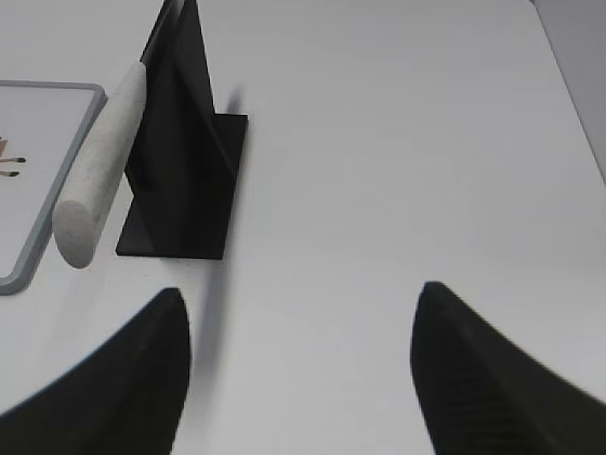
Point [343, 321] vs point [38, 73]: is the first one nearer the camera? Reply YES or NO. YES
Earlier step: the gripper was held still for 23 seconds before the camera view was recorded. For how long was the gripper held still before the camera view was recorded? The gripper was held still for 23 seconds.
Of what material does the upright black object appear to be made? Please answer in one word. Plastic
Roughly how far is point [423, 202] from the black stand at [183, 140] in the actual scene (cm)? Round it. Estimated: 19 centimeters.
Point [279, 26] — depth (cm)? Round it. It's 56 centimeters away.
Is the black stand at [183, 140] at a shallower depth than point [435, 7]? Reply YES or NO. YES
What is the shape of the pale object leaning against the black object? Long and rounded, like a cylinder
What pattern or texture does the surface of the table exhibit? Plain and smooth, without a pattern
